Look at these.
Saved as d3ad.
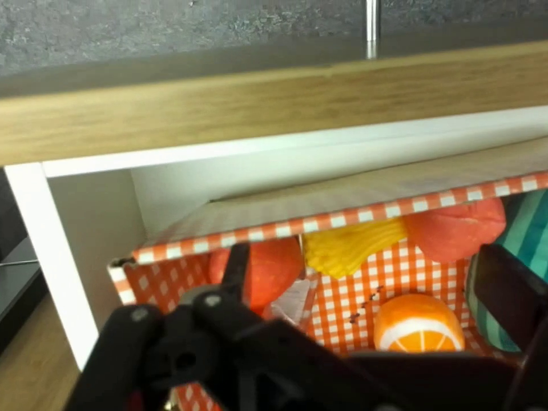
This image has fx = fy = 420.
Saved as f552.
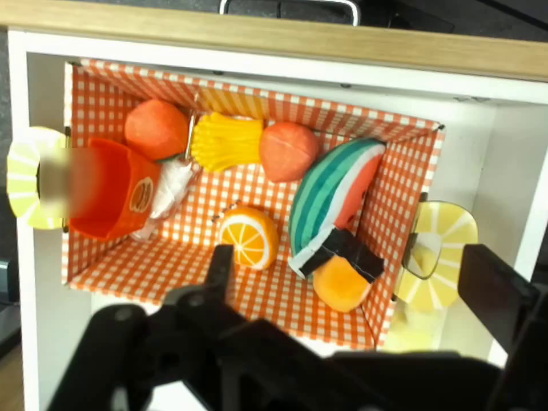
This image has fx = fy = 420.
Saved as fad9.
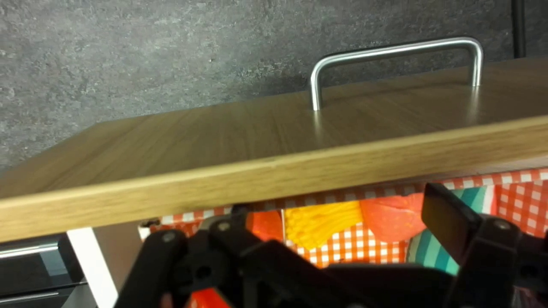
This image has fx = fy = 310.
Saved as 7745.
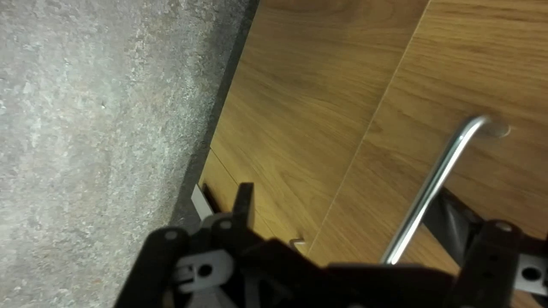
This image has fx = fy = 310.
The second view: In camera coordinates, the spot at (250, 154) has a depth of 0.374 meters.
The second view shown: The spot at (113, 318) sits 0.104 meters from the camera.
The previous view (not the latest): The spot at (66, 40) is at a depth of 0.901 meters.
